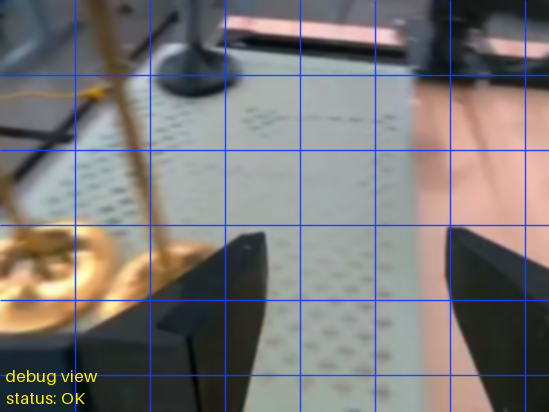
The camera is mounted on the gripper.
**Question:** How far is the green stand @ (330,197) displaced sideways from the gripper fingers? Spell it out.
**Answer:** Left by four millimetres

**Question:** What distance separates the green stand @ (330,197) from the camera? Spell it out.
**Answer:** Two hundred sixty-eight millimetres

